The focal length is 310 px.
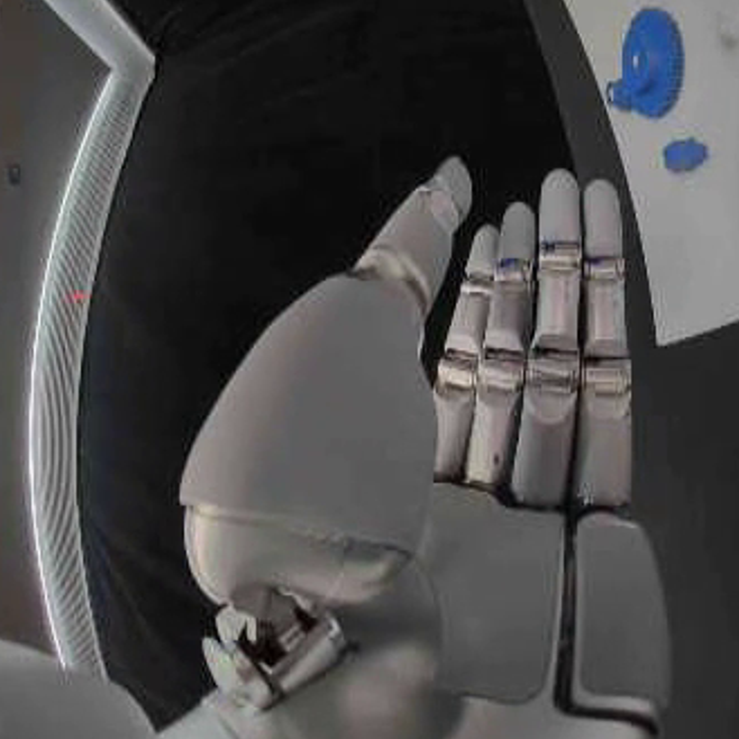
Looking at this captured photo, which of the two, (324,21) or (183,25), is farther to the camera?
(183,25)

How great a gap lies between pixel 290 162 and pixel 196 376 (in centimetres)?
60.2

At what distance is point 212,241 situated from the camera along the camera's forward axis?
89.2 centimetres

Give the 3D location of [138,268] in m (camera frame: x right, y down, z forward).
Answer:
(-0.955, -0.284, 1.021)

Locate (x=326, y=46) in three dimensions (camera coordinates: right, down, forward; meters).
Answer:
(-0.163, -0.827, 0.752)

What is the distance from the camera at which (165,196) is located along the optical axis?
3.271ft

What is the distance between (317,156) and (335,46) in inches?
13.05

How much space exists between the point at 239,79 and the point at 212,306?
0.722 m

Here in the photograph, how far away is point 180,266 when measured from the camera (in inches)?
36.80

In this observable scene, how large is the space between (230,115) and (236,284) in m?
0.553

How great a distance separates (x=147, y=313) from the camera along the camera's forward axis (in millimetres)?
981

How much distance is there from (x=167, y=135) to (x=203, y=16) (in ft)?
1.952

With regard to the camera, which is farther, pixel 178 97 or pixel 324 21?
pixel 178 97

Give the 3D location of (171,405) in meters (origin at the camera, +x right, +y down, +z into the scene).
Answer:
(-0.660, 0.118, 0.914)

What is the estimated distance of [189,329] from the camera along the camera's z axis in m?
0.905

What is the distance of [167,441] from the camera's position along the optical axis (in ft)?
2.996

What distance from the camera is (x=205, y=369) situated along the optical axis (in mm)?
876

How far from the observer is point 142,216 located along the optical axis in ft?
3.412

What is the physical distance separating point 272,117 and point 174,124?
0.623 m

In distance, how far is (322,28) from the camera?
2.480 ft
